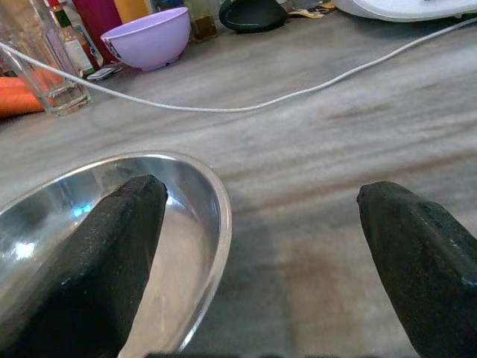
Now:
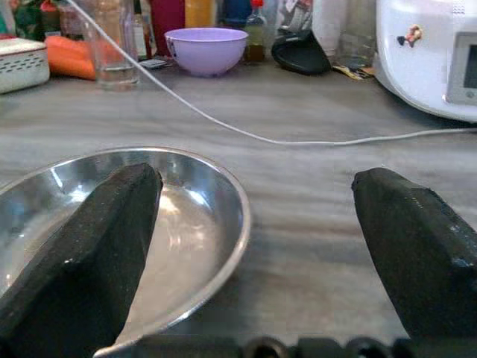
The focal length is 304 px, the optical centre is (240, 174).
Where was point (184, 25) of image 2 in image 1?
[121, 23]
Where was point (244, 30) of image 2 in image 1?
[184, 6]
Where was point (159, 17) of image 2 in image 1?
[91, 23]
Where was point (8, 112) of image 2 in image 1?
out of view
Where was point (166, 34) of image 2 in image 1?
[102, 37]
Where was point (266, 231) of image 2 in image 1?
[260, 213]
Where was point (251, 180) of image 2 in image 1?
[229, 159]
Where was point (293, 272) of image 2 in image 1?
[304, 254]
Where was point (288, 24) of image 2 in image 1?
out of view
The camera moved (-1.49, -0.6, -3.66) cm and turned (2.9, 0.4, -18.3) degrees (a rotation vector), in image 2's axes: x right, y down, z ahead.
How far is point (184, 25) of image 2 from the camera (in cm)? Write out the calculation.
In image 1: (121, 23)
Lens distortion: small
Without the rotation = (121, 23) rotated by (-2.9, -0.4, 18.3) degrees = (172, 12)
Shift in y = 12 - 25 = -13 px
Pixels from centre = 12 - 174 = -162 px
Depth = (focal length × move down - pixels from centre × move ahead) / shift = (304 × (-0.6) - (-162) × (-3.66)) / (-13) = (-182.4 - 592.92) / (-13) = -775.32 / (-13) = 59.6 cm
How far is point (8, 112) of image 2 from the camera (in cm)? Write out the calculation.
In image 1: out of view, so can't triangulate
Depth by eye ≈ 34.7 cm
